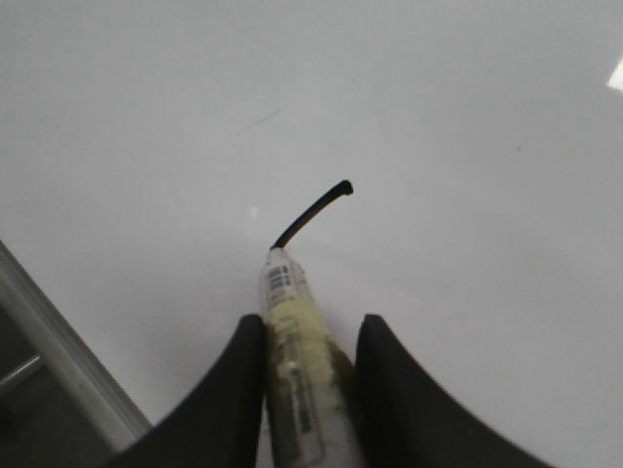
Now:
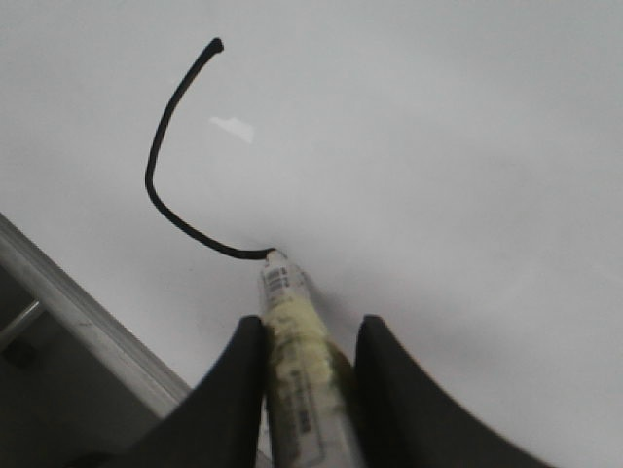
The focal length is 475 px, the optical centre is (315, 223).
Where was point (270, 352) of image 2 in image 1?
on the gripper
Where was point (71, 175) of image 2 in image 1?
[163, 293]
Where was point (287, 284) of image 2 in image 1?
moved
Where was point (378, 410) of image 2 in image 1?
on the gripper
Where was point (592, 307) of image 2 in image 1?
out of view
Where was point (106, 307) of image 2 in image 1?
hidden
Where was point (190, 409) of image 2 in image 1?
on the gripper
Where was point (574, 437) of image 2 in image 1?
out of view
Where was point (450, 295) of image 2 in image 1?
out of view
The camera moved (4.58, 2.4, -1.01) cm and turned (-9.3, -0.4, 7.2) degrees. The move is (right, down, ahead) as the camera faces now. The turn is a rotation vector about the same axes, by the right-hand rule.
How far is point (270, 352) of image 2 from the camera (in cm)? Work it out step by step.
In image 1: it moves with the camera, so can't triangulate
Depth by eye ≈ 10.6 cm
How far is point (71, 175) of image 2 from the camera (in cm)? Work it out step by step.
In image 1: (163, 293)
Lens distortion: small
With the camera's turn undone = (163, 293) rotated by (9.3, 0.4, -7.2) degrees = (174, 233)
Parallax in x = 174 − 71 = 103 px
Pixels from centre = 174 − 315 = -141 px
Depth = (focal length × move right − pixels from centre × move ahead) ÷ parallax = (475 × 4.58 − (-141) × (-1.01)) ÷ 103 = (2175.5 − 142.41) ÷ 103 = 2033.09 ÷ 103 = 19.7 cm
